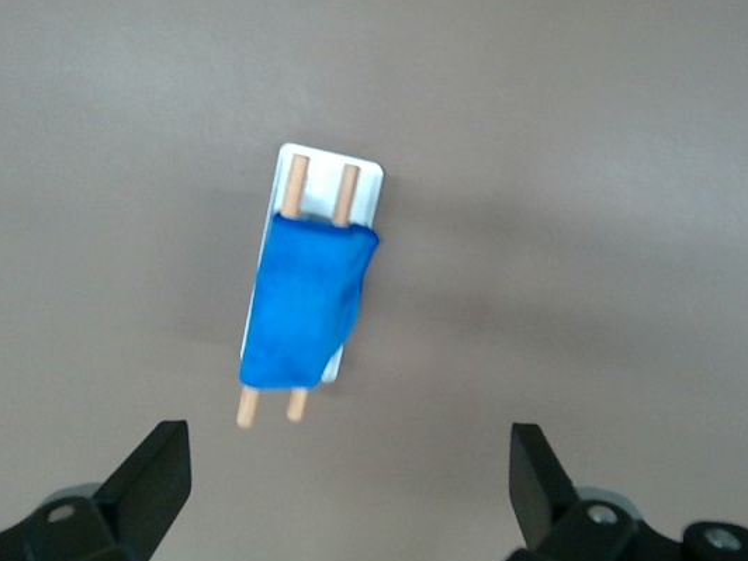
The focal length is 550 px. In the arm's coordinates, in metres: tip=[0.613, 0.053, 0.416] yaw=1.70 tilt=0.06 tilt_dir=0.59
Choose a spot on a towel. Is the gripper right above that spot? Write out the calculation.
Towel: pixel (304, 301)
Going straight down, the gripper lands at: (364, 262)
Gap right in the image ≈ -0.050 m
Gap up in the image ≈ -0.022 m
Image right, in the arm's axes = (cos(yaw), sin(yaw)) = (cos(1.70), sin(1.70)) = (-0.129, 0.992)
Image up, in the arm's axes = (-sin(yaw), cos(yaw)) = (-0.992, -0.129)
Move = gap right × image right + gap up × image up = -0.050 × (-0.129, 0.992) + (-0.022) × (-0.992, -0.129) = (0.028, -0.047) m
New position = tip + move = (0.613, 0.053) + (0.028, -0.047) = (0.641, 0.006) m
Distance to move = √(0.028² + (-0.047)²) = 0.055 m
Lined up (within 0.02 m)? 0.055 ≥ 0.02, so no
